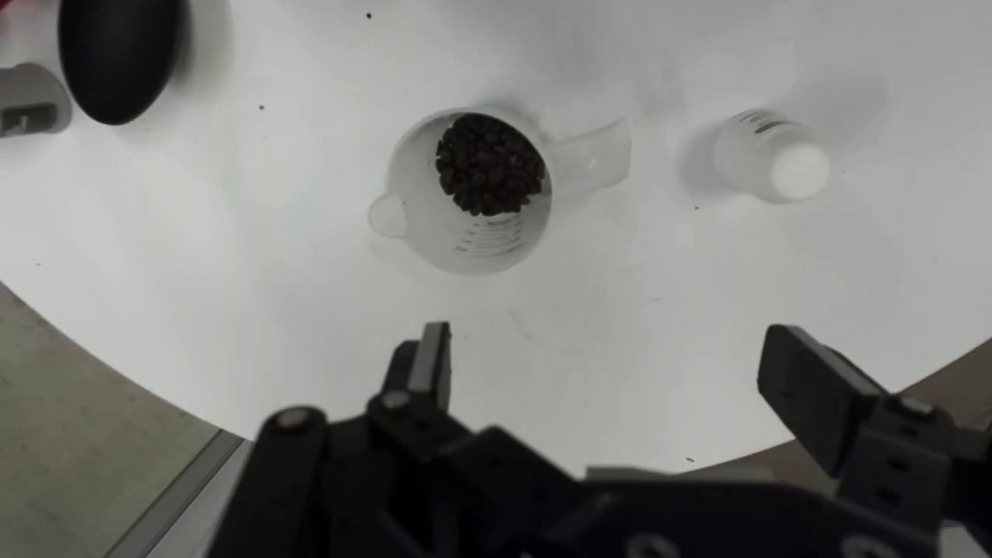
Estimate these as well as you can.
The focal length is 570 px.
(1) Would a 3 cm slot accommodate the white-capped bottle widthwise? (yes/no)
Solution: no
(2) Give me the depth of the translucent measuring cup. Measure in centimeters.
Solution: 33.7
